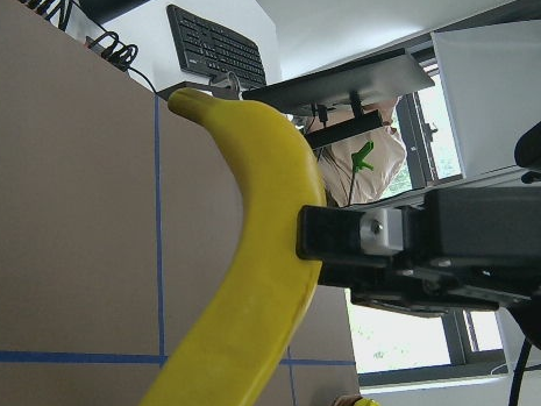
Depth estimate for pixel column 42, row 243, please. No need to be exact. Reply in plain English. About 565 millimeters from the camera.
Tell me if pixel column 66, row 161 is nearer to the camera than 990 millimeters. Yes.
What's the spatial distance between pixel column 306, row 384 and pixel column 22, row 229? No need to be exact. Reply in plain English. Around 720 millimeters, point to point.
